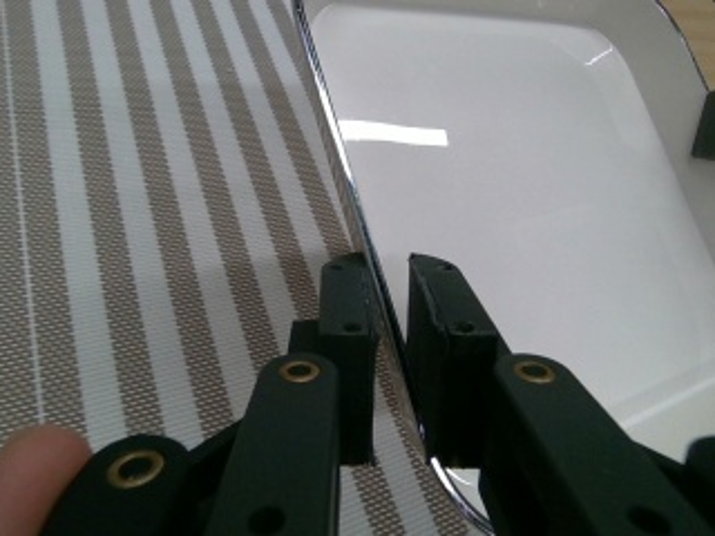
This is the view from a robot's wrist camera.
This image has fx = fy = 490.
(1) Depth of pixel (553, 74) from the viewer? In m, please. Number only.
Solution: 0.186
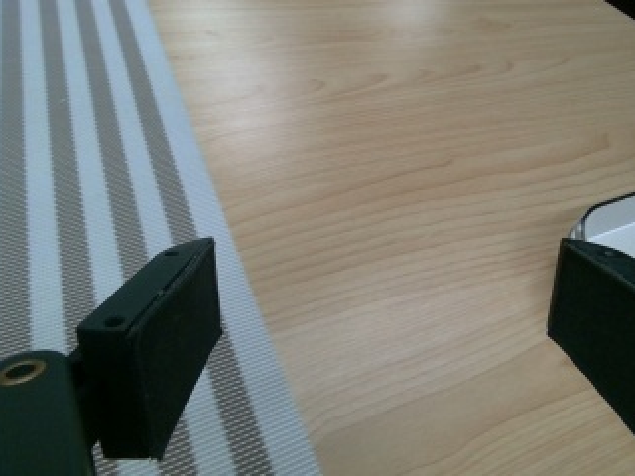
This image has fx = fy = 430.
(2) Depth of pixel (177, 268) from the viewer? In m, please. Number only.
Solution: 0.087
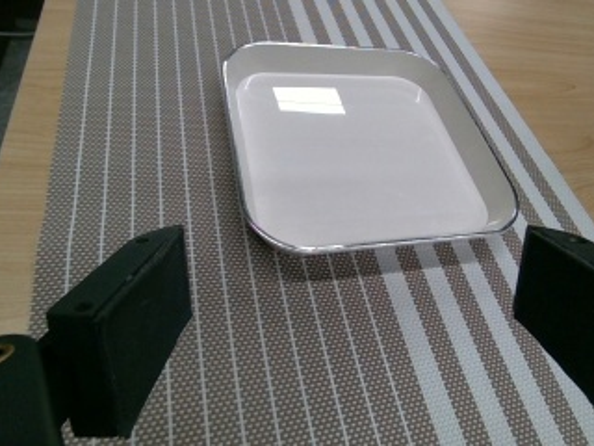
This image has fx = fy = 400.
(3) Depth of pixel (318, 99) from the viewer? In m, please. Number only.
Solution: 0.261
